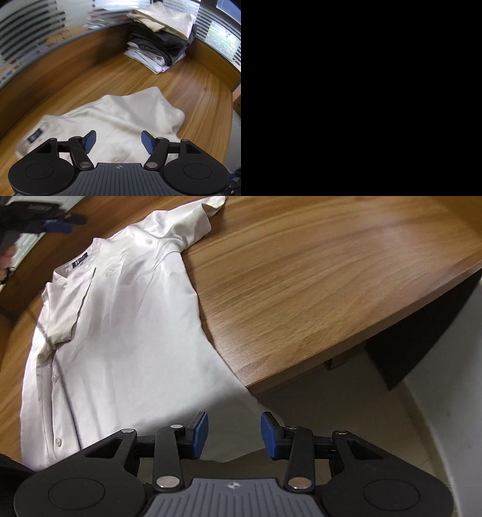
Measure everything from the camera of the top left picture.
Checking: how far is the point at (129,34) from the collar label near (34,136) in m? 0.437 metres
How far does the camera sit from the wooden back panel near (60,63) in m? 0.255 metres
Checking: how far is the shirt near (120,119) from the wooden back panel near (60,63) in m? 0.212 metres
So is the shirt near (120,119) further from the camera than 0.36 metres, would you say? no
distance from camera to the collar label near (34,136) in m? 0.205 metres
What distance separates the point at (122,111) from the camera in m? 0.256 metres
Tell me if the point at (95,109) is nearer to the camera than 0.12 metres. no
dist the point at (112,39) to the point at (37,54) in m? 0.245 metres
